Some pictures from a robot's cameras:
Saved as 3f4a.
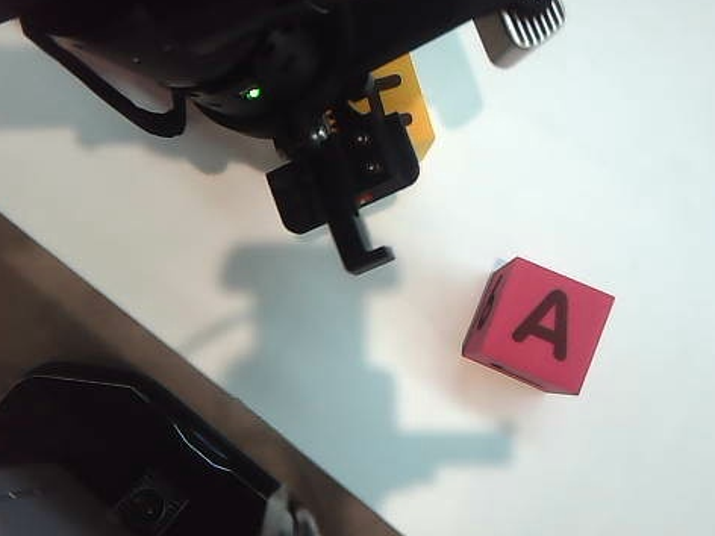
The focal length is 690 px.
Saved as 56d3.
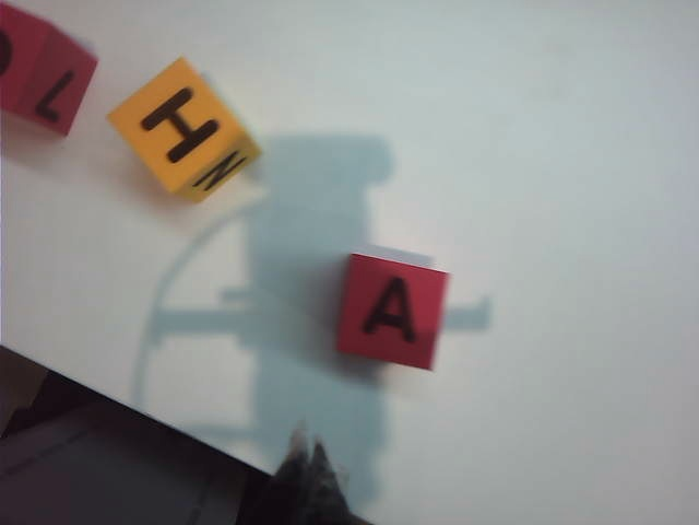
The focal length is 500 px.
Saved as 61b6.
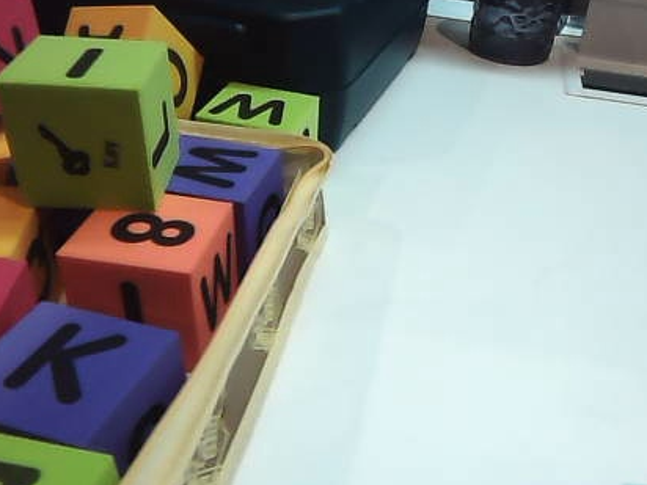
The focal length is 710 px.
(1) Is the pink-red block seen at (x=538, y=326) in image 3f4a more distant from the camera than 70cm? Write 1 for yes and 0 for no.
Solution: 0
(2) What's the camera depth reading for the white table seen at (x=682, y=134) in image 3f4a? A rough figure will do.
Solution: about 39cm
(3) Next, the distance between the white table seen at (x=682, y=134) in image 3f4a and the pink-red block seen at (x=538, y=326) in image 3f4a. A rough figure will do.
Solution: about 16cm
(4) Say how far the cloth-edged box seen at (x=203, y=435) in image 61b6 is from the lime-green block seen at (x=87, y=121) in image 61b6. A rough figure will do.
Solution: about 12cm
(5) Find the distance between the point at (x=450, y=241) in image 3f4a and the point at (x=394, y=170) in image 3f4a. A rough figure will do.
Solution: about 14cm
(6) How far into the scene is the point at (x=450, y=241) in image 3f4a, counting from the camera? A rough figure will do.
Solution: about 38cm
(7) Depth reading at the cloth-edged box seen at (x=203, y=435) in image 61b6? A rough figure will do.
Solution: about 21cm
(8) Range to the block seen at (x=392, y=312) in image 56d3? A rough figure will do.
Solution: about 25cm
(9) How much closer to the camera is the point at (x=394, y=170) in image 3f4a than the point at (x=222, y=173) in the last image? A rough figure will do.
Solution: 7cm
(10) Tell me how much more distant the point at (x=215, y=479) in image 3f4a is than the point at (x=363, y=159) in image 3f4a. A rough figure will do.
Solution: about 80cm
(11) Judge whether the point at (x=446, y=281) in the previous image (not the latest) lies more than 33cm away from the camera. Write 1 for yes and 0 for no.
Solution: 0
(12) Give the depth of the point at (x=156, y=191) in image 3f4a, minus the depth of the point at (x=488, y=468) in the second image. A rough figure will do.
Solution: 8cm
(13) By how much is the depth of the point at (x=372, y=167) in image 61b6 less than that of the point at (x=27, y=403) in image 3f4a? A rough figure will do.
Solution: 58cm
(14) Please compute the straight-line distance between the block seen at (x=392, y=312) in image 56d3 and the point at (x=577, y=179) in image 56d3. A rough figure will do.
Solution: about 15cm
